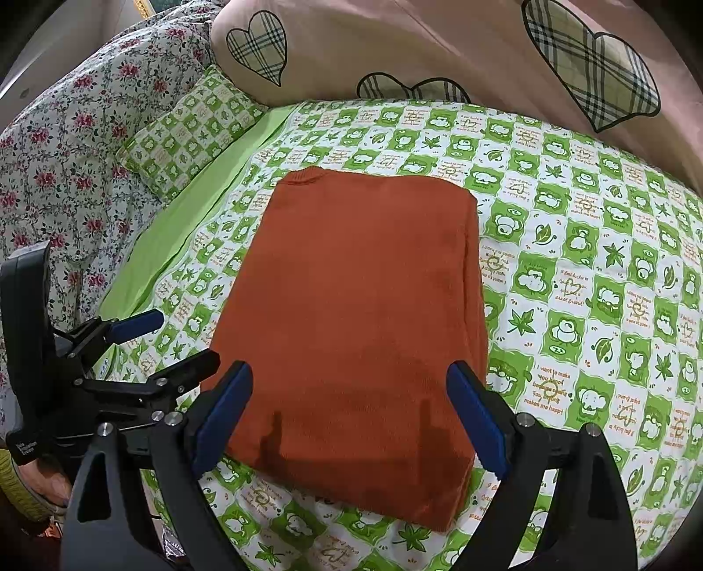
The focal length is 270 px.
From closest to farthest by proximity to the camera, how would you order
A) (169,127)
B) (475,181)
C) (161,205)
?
(475,181)
(169,127)
(161,205)

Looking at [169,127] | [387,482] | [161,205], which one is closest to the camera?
[387,482]

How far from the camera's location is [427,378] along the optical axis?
0.538 feet

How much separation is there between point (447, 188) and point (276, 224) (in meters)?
0.185

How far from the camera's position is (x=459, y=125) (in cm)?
29.4

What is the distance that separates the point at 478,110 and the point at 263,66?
0.465 meters

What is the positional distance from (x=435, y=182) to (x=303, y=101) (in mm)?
426

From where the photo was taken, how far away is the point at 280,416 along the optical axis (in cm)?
18.6

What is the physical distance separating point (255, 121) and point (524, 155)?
60.1 cm

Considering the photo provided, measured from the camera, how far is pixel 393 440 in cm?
15.6

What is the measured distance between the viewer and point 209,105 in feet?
1.582

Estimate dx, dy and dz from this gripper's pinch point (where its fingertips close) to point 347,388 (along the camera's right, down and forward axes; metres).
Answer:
(-0.002, 0.032, 0.050)

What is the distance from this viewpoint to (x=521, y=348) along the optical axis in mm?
186

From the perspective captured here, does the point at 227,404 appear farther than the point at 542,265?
No

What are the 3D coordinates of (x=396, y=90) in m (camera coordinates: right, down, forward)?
(0.080, -0.334, 0.356)

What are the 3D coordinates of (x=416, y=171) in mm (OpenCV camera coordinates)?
(80, -140, 291)

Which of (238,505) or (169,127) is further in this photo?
(169,127)

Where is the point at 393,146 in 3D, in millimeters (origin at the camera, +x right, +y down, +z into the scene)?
(60, -196, 328)

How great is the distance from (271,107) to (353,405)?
0.687 meters

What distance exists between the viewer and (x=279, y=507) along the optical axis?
0.551 feet

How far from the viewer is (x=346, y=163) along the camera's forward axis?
34.1 centimetres

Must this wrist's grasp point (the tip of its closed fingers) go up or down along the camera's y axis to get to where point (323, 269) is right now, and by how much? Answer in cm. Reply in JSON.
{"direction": "up", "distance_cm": 5.4}

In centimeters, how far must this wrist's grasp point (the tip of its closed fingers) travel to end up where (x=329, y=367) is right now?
6.6

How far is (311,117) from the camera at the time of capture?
17.28 inches

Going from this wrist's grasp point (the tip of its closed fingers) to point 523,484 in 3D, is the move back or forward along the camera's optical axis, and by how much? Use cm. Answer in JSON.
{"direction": "back", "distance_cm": 8.4}

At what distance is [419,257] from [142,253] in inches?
21.88

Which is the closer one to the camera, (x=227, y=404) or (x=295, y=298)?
(x=227, y=404)
